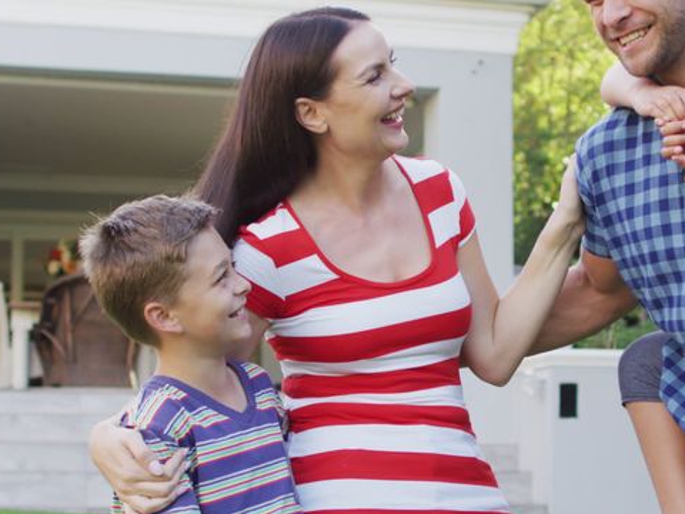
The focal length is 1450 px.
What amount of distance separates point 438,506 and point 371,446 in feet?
0.49

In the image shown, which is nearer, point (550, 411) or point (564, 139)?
point (550, 411)

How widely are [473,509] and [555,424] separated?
6681 millimetres

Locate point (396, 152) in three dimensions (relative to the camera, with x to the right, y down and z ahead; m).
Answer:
(0.10, -0.19, 2.59)

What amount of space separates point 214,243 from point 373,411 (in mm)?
383

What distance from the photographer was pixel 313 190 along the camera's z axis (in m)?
2.64

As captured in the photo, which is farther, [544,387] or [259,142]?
[544,387]

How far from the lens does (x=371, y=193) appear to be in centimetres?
265

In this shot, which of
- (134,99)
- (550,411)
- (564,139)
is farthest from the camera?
(564,139)

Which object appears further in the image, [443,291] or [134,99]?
[134,99]

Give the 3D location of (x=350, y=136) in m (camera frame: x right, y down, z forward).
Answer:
(0.01, -0.21, 2.56)

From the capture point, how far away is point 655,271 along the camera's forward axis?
90.9 inches

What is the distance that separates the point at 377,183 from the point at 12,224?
49.6 feet

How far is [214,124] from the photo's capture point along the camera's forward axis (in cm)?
1358

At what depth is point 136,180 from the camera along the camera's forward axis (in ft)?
57.3

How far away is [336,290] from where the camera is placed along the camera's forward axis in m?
2.48

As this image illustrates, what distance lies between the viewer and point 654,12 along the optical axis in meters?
2.26

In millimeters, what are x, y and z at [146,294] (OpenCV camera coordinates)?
(-311, 61, 2368)

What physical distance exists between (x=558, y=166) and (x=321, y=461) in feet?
76.9

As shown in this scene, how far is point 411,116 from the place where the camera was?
1257cm

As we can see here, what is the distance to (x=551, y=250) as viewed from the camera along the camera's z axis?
261cm

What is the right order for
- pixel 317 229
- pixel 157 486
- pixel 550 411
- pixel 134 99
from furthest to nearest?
pixel 134 99 → pixel 550 411 → pixel 317 229 → pixel 157 486

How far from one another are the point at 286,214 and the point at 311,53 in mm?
283
